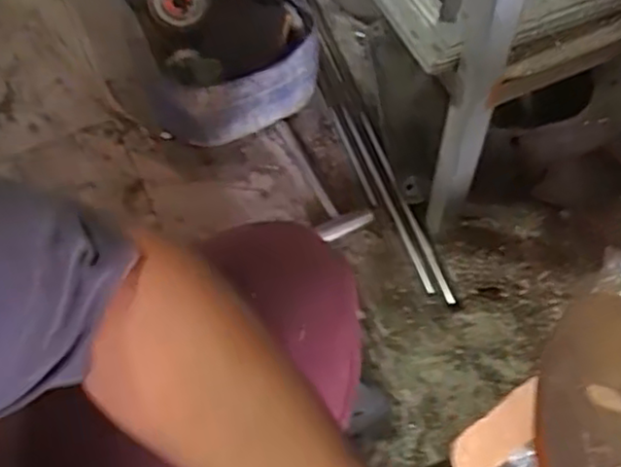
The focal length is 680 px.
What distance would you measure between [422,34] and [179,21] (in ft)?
1.66

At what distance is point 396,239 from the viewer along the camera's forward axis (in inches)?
43.33

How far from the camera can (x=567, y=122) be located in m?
1.03

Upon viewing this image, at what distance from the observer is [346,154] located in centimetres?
120.8

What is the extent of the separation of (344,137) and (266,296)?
787 millimetres

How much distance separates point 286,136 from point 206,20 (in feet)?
0.81

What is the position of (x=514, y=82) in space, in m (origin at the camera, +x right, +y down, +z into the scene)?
(0.239, -0.178, 0.789)

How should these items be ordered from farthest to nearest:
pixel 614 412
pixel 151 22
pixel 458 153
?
pixel 151 22 → pixel 458 153 → pixel 614 412

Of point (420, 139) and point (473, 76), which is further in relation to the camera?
point (420, 139)

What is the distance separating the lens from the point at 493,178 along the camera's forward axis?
3.578 feet

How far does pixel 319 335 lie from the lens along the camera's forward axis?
18.32 inches

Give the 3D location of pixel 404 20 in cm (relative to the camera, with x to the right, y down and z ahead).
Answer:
(11.9, -26.8, 84.3)

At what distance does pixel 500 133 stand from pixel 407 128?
0.20 m

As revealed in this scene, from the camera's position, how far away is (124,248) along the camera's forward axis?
0.38m

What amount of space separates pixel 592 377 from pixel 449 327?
0.59 meters

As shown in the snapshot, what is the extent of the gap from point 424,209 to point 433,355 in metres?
0.22

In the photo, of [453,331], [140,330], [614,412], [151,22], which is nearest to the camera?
[140,330]

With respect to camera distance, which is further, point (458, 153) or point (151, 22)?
point (151, 22)

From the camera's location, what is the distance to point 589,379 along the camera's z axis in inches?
17.48

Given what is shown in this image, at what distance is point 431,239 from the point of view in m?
1.09

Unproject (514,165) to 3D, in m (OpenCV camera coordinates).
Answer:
(0.323, -0.108, 1.074)

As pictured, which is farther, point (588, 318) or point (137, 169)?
point (137, 169)

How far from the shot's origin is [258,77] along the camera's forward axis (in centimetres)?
105.1
